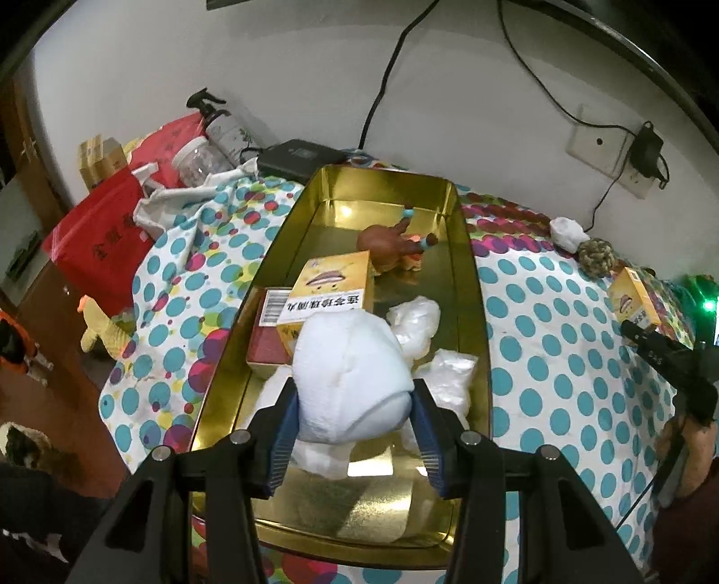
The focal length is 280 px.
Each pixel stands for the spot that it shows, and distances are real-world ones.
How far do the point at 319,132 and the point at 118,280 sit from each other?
0.383 meters

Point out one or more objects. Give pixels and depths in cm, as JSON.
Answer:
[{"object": "dark red box", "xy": [270, 335], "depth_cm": 17.7}, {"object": "spray bottle", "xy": [225, 126], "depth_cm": 35.1}, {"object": "gold tin tray", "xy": [470, 288], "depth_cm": 19.6}, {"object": "brown toy", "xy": [389, 245], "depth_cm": 22.1}, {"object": "white rolled sock", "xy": [351, 373], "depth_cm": 10.6}, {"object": "jar", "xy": [196, 160], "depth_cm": 31.9}]

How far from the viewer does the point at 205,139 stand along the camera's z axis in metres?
0.327

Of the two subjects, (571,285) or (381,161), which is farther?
(381,161)

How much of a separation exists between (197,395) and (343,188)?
0.877 ft

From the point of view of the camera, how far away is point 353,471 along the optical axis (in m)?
0.156

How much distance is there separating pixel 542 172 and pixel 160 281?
0.536 metres

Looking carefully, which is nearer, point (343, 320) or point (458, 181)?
point (343, 320)

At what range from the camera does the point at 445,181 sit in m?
0.274

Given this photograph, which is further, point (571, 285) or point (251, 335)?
point (571, 285)

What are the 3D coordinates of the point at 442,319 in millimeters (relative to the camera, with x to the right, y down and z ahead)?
(73, 8, 224)

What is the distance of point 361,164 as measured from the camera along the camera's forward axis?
385mm

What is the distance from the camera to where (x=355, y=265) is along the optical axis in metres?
0.198

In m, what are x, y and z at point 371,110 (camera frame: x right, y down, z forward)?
(0.024, -0.294, 0.329)

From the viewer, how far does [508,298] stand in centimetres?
24.5

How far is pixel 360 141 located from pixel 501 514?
46.6 centimetres

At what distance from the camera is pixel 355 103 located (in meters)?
0.331

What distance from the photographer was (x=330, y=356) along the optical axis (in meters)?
0.111
